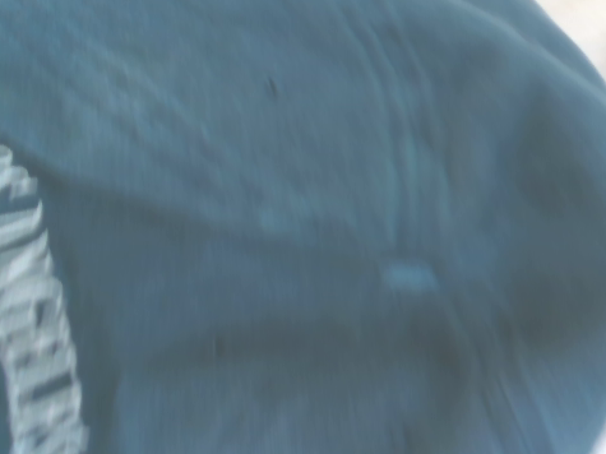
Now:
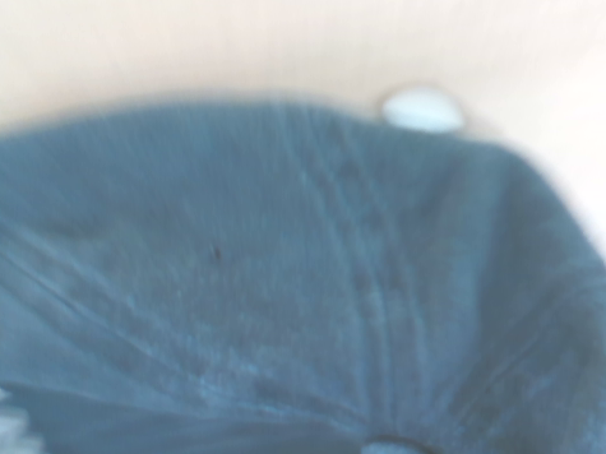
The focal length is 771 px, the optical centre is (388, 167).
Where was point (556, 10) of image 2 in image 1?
out of view
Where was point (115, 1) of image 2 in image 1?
out of view
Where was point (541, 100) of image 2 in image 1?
out of view
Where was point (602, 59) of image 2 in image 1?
out of view
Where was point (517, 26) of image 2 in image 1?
out of view
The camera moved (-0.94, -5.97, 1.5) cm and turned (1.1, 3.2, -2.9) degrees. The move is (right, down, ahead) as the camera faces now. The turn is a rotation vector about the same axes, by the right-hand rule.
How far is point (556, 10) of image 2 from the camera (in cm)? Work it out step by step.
Match in image 1: out of view, so can't triangulate
Depth by eye ~ 23.3 cm
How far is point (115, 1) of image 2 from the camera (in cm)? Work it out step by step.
Match in image 1: out of view, so can't triangulate
Depth by eye ~ 21.7 cm
